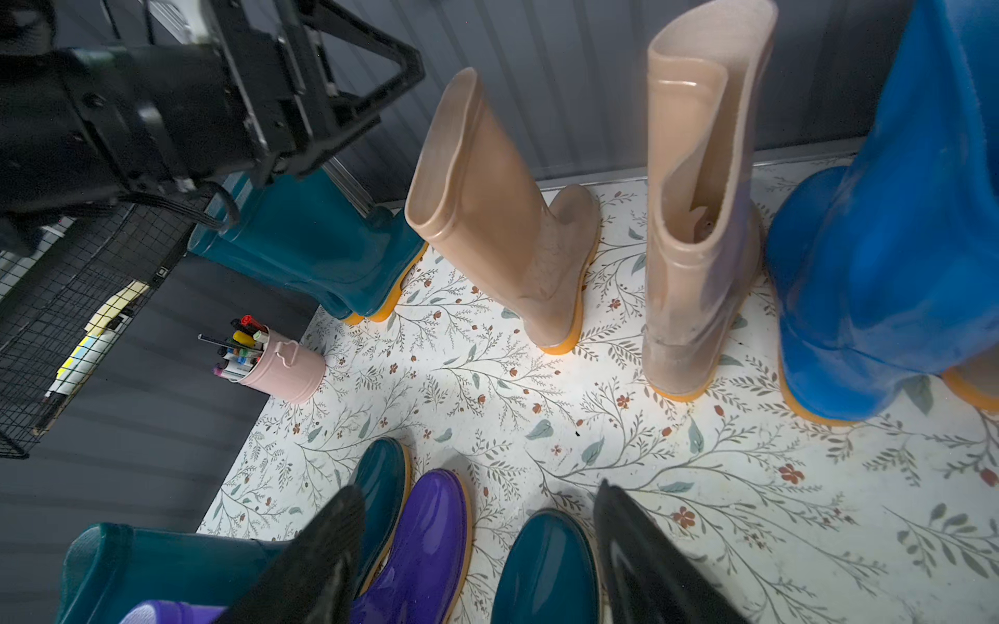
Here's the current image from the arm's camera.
1. If the beige boot near column 522, row 245 were stacked directly on top of the pink pen cup near column 289, row 371, which way would the beige boot near column 522, row 245 have to shift sideways in the image: right or left?
left
2. Scanning the image from right to left, is the bright blue boot near column 882, row 245 passed before the pink pen cup near column 289, row 371?
yes
3. Pushing the bright blue boot near column 882, row 245 from its right side in the image, would it travel toward the edge or the middle of the photo?
the middle
4. If the robot visits the dark teal rain boot near column 355, row 254 first and then the beige boot near column 522, row 245, which way does it travel between them, left or right?
right
5. Suppose a leash fixed at the camera lets a toy go as far as the bright blue boot near column 882, row 245 at most. Could the toy get to the beige boot near column 522, row 245?
no
